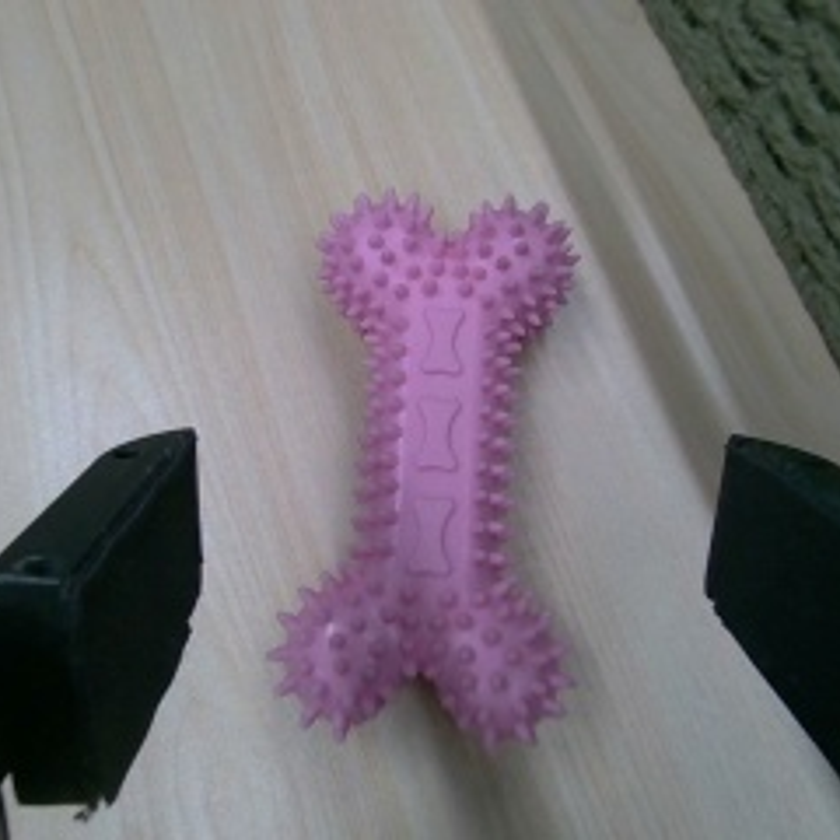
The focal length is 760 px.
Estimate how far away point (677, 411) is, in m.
0.183
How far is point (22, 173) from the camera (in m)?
0.210
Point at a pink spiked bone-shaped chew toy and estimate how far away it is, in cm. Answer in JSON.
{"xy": [421, 607], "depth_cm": 14.5}
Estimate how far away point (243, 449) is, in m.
0.184
